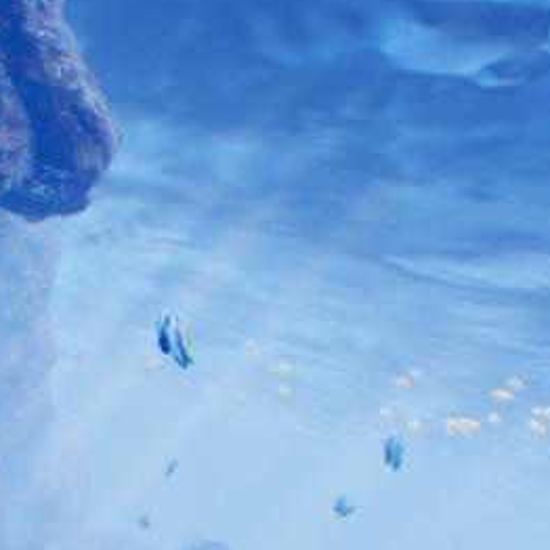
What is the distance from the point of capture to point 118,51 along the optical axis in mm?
13220

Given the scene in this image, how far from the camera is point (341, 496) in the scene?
12.6 metres

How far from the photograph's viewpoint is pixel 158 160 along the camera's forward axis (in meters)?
16.9

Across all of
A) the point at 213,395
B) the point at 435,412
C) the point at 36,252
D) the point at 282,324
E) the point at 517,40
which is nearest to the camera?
the point at 517,40

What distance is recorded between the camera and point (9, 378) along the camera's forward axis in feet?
75.3

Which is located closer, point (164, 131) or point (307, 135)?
point (307, 135)

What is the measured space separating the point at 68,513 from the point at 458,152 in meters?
27.4

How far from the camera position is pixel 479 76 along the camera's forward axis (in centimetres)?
1133

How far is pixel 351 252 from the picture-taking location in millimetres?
18701

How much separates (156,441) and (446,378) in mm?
42016

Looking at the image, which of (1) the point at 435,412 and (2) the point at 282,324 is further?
(1) the point at 435,412

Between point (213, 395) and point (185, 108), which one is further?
point (213, 395)

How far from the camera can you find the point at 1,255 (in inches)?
698

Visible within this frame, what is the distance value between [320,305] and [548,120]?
12527 millimetres

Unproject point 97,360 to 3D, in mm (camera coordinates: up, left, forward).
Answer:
(-7221, 15003, 54864)

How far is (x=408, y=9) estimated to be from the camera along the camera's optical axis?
34.5 ft

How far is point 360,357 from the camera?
28.5 metres

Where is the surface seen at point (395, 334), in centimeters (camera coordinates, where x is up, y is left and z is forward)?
(-227, -404, 2415)

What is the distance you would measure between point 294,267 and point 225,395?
32.0 m

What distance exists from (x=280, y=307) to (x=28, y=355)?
30.9 feet

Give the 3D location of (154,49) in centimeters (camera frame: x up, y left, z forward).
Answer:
(384, 224, 1287)

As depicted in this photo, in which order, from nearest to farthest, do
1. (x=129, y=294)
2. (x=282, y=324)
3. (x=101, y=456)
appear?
1. (x=282, y=324)
2. (x=129, y=294)
3. (x=101, y=456)

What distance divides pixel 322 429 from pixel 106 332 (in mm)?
19864
